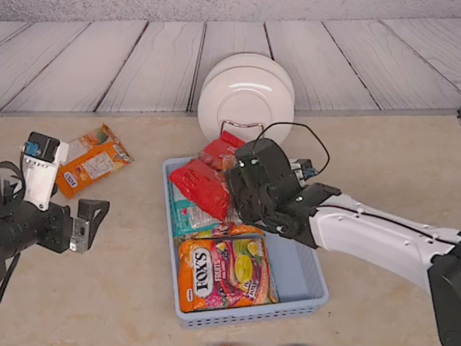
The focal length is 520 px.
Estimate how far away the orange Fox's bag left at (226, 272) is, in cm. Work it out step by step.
Physical size ≈ 12.3 cm
Opposite edges: (223, 237), (229, 307)
Size in the image = √((229 − 223)² + (307 − 237)²) = 70 px
Depth = focal length × physical size / size in the image = 520 × 12.3 / 70 = 91.4 cm
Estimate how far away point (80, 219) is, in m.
0.66
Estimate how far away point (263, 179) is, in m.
0.72
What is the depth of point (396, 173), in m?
1.12
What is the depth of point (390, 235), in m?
0.57
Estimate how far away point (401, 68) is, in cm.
117.2
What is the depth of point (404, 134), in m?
1.20
